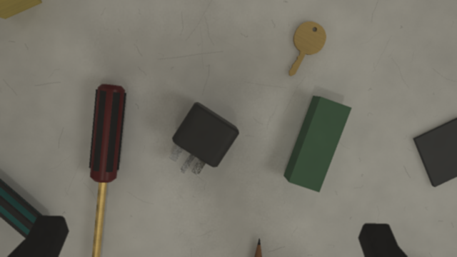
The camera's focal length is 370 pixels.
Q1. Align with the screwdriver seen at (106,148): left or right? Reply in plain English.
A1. To line up with the screwdriver seen at (106,148), the gripper must shift left.

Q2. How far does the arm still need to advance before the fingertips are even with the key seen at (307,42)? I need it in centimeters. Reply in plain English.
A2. Projected onto the approach axis, the distance from the fingertips to the key seen at (307,42) comes to 21.2 centimeters.

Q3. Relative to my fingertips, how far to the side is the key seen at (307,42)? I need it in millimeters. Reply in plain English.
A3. The left-right offset of the key seen at (307,42) with respect to the end effector is 72 millimeters to the right.

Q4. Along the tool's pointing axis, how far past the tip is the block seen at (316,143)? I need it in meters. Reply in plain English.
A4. The axial distance from the jaws to the block seen at (316,143) is 0.156 meters.

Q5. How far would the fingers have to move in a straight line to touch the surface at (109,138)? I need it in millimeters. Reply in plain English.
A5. The gap from the gripper tips to the surface at (109,138) is around 193 millimeters.

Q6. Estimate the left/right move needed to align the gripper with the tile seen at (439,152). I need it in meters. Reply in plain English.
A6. The side-to-side move that centers the gripper on the tile seen at (439,152) is 0.192 meters to the right.

